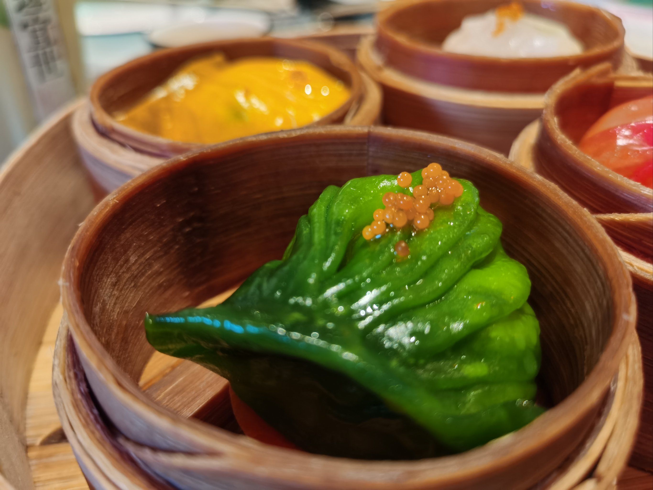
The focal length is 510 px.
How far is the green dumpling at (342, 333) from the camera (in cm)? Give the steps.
Edges: (146, 323), (539, 325)
True size ≈ 7.6 cm
Size in the image = √((539 − 146)² + (325 − 323)²) = 393 px
Distance = focal length × true size ÷ size in the image = 510 × 7.6 ÷ 393 = 9.9 cm
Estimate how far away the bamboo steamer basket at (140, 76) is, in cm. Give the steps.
Edges: (77, 148), (366, 74)
True size ≈ 10.5 cm
Size in the image = √((366 − 77)² + (148 − 74)²) = 298 px
Distance = focal length × true size ÷ size in the image = 510 × 10.5 ÷ 298 = 18.0 cm
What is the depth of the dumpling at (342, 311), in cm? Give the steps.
Edges: (145, 323), (539, 323)
True size ≈ 7.6 cm
Size in the image = 539 − 145 = 394 px
Distance = focal length × true size ÷ size in the image = 510 × 7.6 ÷ 394 = 9.8 cm
